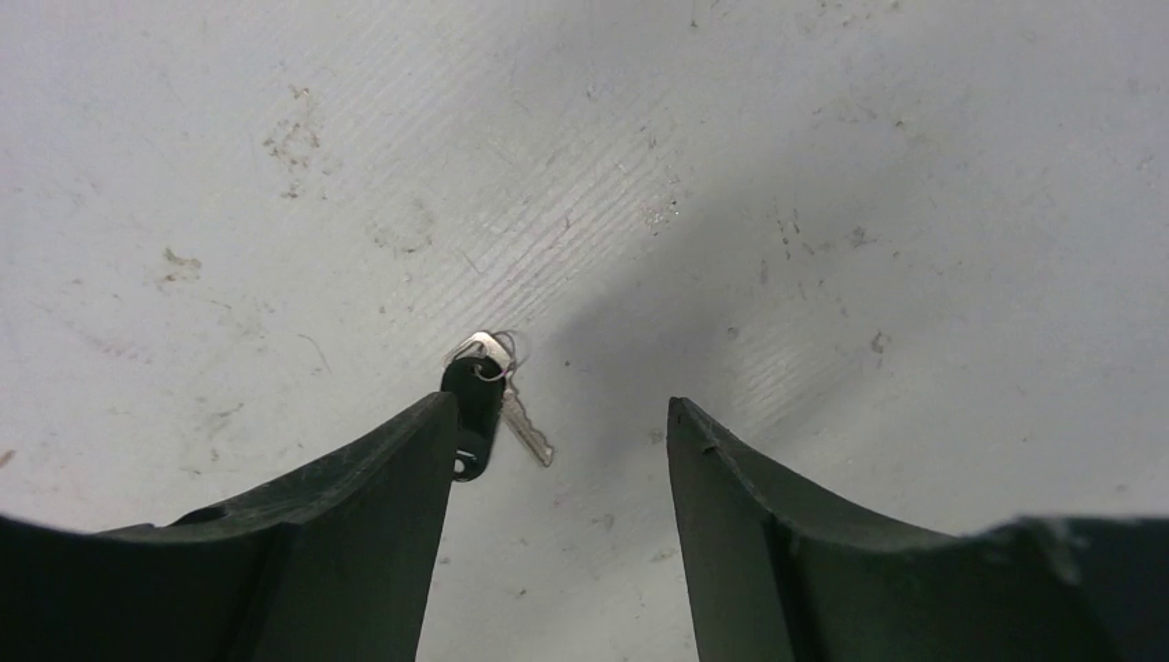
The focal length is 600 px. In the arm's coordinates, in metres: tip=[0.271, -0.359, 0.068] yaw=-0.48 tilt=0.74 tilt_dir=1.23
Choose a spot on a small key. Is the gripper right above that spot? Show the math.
Small key: at (480, 345)
Spot straight below the gripper: (589, 362)
Error right in the image ~ -0.039 m
Error up in the image ~ 0.005 m
Image right, in the arm's axes = (cos(yaw), sin(yaw)) = (cos(-0.48), sin(-0.48)) = (0.887, -0.462)
Image up, in the arm's axes = (-sin(yaw), cos(yaw)) = (0.462, 0.887)
Move = error right * image right + error up * image up = -0.039 * (0.887, -0.462) + 0.005 * (0.462, 0.887) = (-0.032, 0.022) m
Target = tip + move = (0.271, -0.359) + (-0.032, 0.022) = (0.239, -0.337) m
Distance to move = sqrt((-0.032)**2 + 0.022**2) = 0.039 m
Lined up (within 0.02 m)? 0.039 >= 0.02, so no
